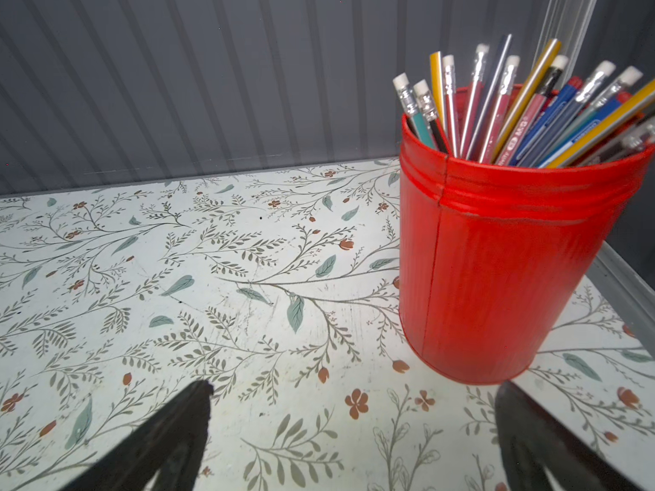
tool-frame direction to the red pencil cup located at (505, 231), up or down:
Up.
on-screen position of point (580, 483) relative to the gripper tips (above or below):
Below.
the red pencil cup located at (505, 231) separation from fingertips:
8.7 cm.
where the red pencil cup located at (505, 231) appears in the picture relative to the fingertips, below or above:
Above.
